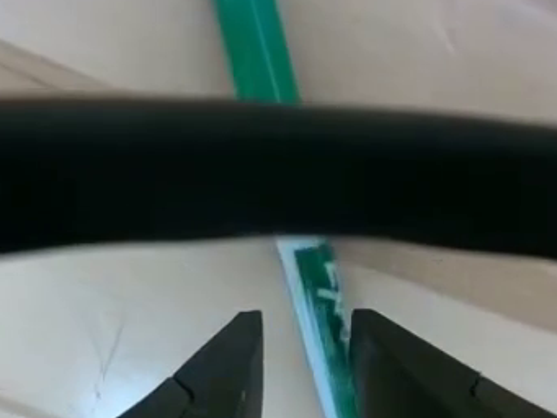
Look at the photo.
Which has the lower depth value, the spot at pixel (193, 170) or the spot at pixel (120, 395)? spot at pixel (193, 170)
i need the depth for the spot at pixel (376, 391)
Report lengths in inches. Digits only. 3.5
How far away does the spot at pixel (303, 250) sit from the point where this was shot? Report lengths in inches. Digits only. 4.4
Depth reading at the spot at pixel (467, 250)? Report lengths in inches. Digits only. 4.5
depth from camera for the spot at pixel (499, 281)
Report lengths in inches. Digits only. 4.7
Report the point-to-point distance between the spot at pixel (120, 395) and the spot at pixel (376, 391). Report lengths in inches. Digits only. 2.9
